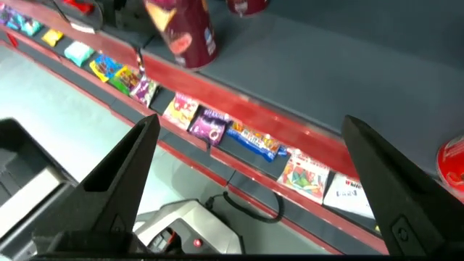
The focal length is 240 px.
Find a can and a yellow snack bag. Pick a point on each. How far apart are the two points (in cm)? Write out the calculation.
Can: pixel (179, 17), depth ≈ 24.6 cm
Yellow snack bag: pixel (52, 36), depth ≈ 107.7 cm
Offset in the image plane ≈ 82.0 cm
Depth offset = 107.7 - 24.6 = 83.1 cm
Distance = sqrt(offset in the image plane^2 + depth offset^2) = sqrt(82.0^2 + 83.1^2) = 116.7 cm
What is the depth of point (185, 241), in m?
0.91
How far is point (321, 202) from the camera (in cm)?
61.2
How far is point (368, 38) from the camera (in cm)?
30.6
